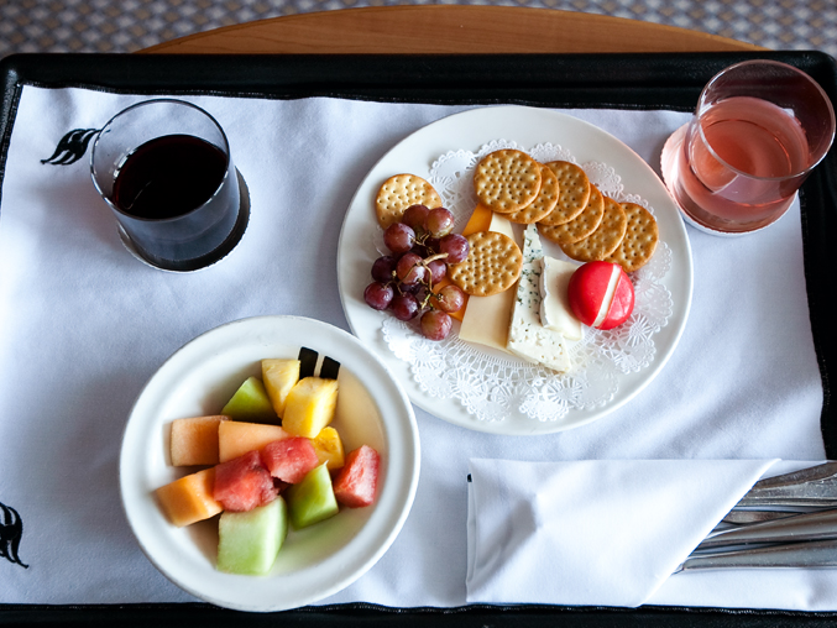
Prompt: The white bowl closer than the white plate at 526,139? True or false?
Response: True.

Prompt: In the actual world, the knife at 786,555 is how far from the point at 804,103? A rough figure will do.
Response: Roughly 31 centimeters.

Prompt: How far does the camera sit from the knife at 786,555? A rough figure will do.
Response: Roughly 61 centimeters.

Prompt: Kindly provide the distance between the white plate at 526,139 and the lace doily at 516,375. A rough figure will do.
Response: Roughly 17 centimeters.

